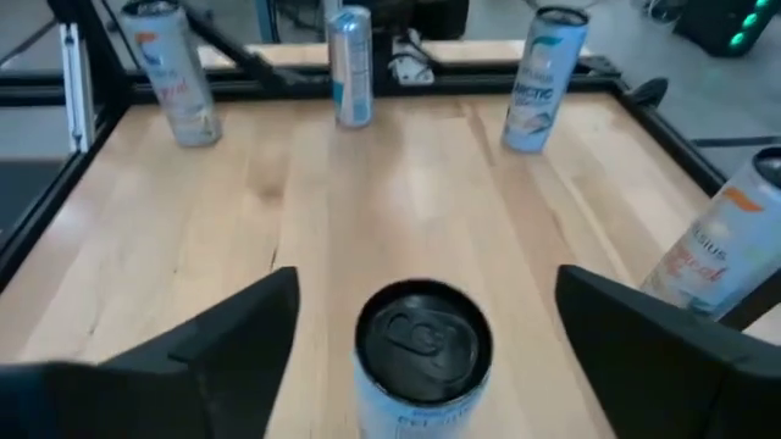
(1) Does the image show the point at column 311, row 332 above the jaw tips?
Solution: No.
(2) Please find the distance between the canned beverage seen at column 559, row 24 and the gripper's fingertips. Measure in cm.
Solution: 38.8 centimeters.
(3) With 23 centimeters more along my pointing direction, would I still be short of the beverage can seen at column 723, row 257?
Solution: No.
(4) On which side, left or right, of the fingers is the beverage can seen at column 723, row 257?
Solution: Right.
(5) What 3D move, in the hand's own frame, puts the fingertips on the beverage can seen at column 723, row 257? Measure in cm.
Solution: 21.4 centimeters right, 6.3 centimeters down, 14.2 centimeters forward.
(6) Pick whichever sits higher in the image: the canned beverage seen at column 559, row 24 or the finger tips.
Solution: The canned beverage seen at column 559, row 24.
